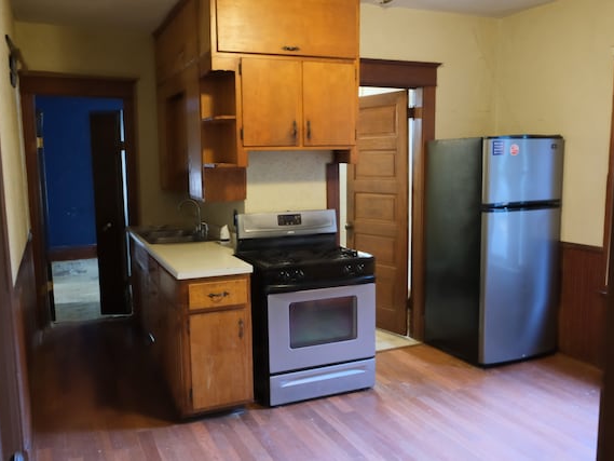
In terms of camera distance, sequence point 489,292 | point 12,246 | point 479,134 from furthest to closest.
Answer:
point 479,134, point 489,292, point 12,246

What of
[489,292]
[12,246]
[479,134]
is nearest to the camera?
[12,246]

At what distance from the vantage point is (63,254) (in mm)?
7595

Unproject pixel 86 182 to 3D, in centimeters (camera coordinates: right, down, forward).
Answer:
(-307, -66, 757)

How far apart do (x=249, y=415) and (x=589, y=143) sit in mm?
2763

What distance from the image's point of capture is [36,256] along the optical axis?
4346 millimetres

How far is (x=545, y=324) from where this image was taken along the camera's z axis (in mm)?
3868

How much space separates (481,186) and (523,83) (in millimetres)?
1076

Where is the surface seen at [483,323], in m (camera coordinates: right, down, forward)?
(1.17, 0.62, 3.66)

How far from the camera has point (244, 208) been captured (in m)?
3.50

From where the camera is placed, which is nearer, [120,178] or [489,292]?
[489,292]

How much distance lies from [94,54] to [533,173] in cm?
335

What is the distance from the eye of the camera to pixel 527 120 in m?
4.10

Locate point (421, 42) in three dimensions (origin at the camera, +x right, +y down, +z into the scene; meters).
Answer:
(0.84, -1.38, 4.03)

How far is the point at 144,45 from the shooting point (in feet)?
14.4

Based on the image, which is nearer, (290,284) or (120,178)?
(290,284)

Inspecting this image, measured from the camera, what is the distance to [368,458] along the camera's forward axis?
2.57 m

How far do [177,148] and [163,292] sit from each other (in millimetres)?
1439

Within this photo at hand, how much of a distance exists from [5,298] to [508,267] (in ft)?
9.69

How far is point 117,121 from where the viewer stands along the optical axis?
469cm

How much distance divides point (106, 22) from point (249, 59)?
1630 mm

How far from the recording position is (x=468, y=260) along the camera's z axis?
3.75 meters

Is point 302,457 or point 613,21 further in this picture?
point 613,21
